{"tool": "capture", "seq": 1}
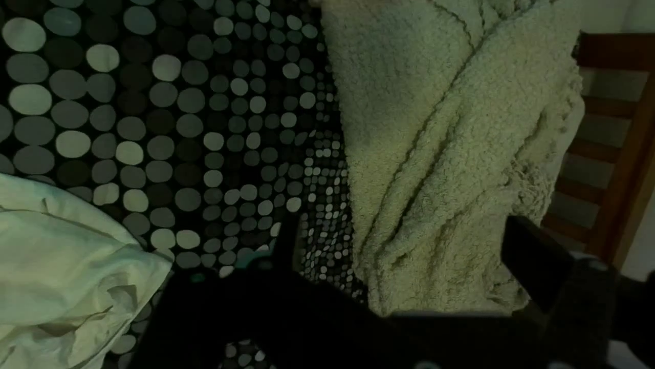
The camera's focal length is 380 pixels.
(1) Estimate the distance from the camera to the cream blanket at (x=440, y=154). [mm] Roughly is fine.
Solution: About 553 millimetres
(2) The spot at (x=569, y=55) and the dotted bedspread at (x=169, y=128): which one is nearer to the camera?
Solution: The dotted bedspread at (x=169, y=128)
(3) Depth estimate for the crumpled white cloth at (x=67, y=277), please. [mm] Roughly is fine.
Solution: About 389 millimetres
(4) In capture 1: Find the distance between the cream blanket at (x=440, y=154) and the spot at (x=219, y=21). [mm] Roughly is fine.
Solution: About 344 millimetres
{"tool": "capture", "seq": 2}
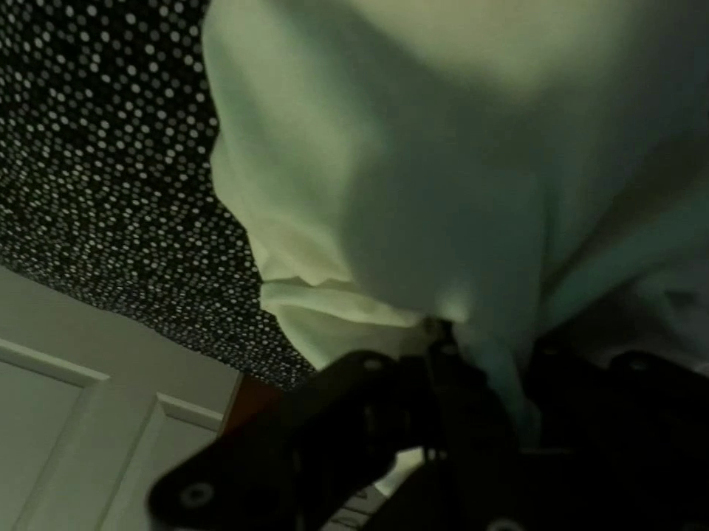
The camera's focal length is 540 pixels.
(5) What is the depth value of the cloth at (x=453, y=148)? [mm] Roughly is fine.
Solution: About 136 millimetres
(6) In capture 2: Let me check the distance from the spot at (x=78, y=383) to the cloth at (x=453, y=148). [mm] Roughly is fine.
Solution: About 1426 millimetres
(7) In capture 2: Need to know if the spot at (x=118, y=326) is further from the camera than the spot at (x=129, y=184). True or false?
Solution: True
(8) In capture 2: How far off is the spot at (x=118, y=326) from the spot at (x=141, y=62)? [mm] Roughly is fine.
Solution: About 1243 millimetres
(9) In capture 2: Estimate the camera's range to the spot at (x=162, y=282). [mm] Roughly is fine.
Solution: About 433 millimetres
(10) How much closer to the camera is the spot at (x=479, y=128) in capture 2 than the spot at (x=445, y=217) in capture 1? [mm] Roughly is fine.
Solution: 409 millimetres
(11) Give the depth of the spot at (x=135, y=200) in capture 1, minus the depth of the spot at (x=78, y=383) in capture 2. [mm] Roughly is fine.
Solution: -905 millimetres
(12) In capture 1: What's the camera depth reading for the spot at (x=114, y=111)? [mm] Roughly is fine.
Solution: About 394 millimetres
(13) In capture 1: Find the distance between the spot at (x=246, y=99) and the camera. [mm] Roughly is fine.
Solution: About 459 millimetres
